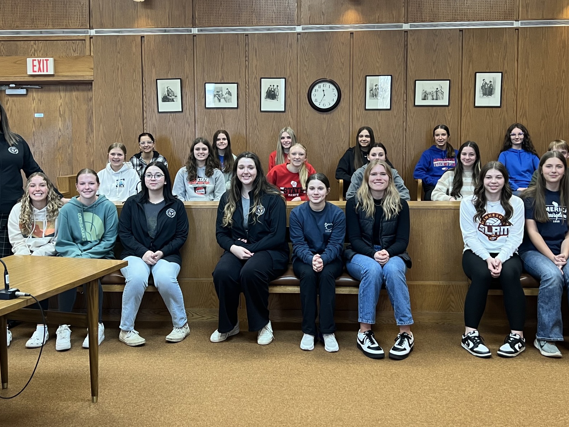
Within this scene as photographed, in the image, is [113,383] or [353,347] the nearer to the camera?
[113,383]

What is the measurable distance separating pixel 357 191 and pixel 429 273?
36.8 inches

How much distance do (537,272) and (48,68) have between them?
6.26 meters

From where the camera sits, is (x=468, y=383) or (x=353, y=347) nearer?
(x=468, y=383)

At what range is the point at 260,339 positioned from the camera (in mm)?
4131

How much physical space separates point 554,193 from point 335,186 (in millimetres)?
3313

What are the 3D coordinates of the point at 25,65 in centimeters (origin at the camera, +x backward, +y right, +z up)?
(-715, -344, 196)

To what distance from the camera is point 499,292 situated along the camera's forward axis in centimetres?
419

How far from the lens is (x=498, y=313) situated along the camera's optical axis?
15.0 feet

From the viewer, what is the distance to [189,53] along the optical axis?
280 inches

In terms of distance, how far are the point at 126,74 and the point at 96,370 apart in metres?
4.97

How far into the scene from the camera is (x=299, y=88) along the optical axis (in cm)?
712

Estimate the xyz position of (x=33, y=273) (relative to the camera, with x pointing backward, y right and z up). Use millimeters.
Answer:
(-2923, -1329, -319)

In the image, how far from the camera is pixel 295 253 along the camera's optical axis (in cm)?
423

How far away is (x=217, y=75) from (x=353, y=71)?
1.76 meters

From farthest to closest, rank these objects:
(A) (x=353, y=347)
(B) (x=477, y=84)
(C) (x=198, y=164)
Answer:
(B) (x=477, y=84), (C) (x=198, y=164), (A) (x=353, y=347)

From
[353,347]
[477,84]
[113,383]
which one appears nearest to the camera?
[113,383]

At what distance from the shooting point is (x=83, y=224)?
13.9 feet

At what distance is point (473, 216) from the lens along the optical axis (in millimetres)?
4209

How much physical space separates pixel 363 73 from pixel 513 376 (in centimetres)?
448

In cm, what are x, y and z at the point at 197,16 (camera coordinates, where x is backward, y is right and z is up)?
(-703, -113, 256)

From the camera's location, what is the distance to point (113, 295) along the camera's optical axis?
15.3 feet

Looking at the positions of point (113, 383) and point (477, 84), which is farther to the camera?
point (477, 84)
